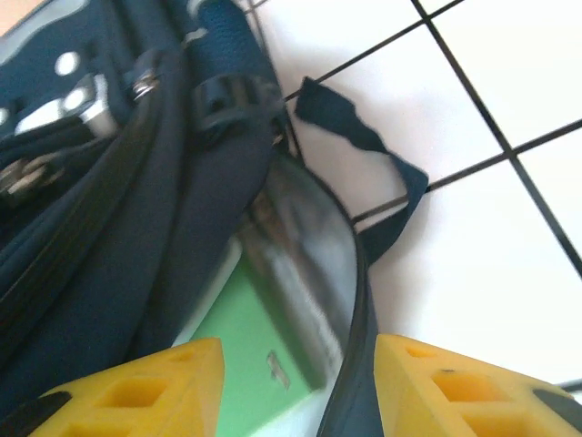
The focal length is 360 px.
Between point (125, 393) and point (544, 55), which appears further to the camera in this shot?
point (544, 55)

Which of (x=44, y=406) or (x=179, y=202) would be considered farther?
(x=179, y=202)

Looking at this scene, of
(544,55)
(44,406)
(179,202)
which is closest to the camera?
(44,406)

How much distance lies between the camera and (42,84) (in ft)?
0.713

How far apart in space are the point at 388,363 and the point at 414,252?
0.108m

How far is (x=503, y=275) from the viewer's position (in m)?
0.160

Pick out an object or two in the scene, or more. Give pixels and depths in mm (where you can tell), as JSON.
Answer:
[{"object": "dark strap", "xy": [364, 146], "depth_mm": 207}, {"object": "green book", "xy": [255, 363]}]

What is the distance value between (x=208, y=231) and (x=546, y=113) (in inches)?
6.62

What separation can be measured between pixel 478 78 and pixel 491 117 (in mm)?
25

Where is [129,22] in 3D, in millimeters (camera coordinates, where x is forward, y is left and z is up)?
(206, 93, 116)

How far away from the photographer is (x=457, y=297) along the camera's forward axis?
166 mm

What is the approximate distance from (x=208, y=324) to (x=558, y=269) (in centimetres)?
16.0

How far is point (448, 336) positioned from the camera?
0.163 meters

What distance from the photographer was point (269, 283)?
189 mm

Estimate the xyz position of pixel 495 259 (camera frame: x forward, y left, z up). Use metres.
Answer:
(0.163, -0.093, -0.017)

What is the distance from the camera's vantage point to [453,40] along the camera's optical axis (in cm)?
20.2

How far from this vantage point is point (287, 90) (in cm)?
24.5

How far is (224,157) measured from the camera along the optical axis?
162 mm
